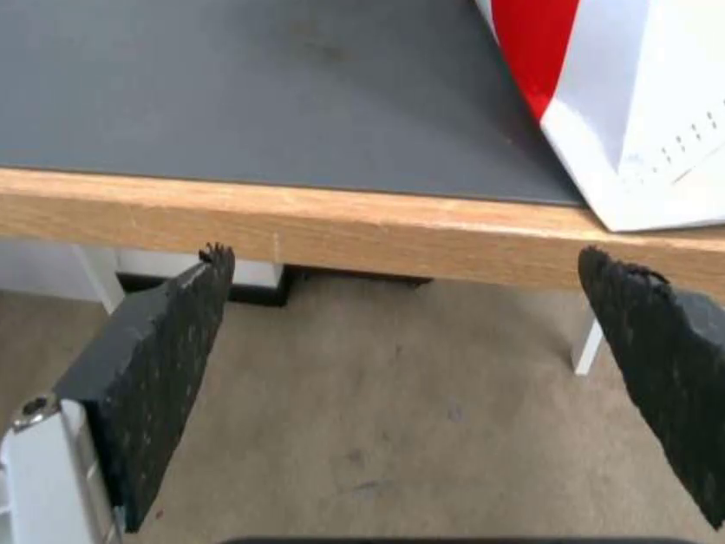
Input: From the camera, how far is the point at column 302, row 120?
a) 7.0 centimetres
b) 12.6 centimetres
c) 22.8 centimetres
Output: c
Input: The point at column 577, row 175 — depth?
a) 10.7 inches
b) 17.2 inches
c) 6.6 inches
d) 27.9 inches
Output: c
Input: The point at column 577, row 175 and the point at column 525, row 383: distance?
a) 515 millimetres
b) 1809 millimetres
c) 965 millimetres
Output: c
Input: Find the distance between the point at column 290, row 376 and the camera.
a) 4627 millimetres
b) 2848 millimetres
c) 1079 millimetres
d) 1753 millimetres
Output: c
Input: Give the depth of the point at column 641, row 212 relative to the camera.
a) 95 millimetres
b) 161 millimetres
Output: b
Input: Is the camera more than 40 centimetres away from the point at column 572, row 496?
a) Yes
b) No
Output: a
